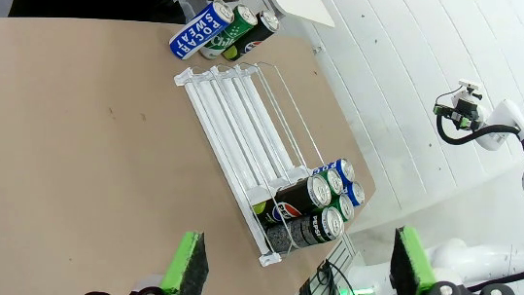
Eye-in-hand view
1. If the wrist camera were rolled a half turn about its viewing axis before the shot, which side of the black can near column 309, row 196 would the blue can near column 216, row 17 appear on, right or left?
right
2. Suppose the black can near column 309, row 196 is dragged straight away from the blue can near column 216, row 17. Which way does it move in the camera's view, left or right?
right
